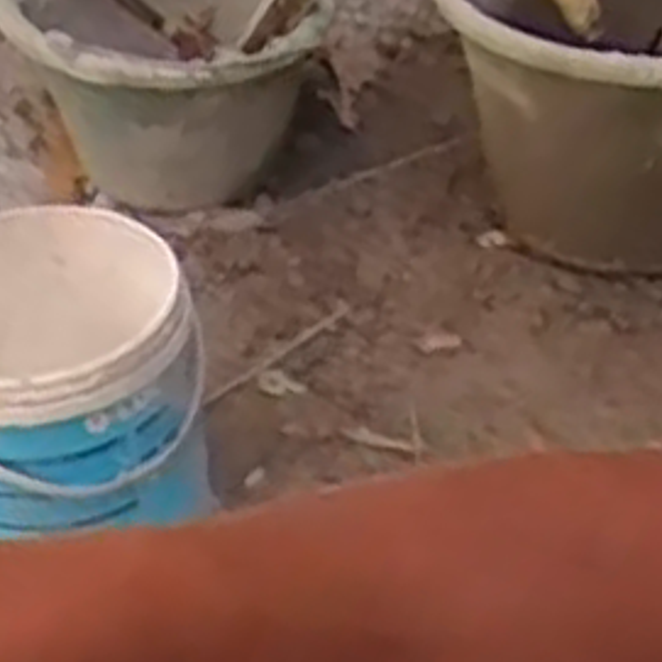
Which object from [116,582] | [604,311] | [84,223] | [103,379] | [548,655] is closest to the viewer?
[116,582]

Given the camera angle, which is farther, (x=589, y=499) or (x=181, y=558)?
(x=589, y=499)

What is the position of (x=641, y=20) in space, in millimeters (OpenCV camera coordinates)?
(247, -246, 1238)

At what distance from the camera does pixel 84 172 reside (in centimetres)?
126.5

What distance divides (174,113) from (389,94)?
9.86 inches

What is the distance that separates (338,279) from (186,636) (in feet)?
2.977

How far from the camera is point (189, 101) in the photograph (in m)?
1.103

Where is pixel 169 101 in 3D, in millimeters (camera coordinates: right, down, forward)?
(-115, -162, 1106)

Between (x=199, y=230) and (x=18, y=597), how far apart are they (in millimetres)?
954

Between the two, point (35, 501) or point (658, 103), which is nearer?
point (35, 501)

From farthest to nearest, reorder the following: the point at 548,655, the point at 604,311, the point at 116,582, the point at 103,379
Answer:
1. the point at 604,311
2. the point at 103,379
3. the point at 548,655
4. the point at 116,582

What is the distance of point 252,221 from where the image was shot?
1184mm

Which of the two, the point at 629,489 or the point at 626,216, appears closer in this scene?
the point at 629,489

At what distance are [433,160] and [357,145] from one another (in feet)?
0.213

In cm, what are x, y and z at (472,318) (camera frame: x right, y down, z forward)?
(10.1, -0.8, 108.6)

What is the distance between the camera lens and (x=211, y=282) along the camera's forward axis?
3.656 feet

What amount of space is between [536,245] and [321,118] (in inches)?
9.78

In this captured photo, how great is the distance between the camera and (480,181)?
3.859ft

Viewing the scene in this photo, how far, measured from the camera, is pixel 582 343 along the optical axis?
102.9 centimetres

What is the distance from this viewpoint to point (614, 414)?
38.46 inches

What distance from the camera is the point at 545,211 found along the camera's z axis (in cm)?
109.2

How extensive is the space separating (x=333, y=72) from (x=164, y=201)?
0.670 feet

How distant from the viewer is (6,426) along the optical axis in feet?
2.722
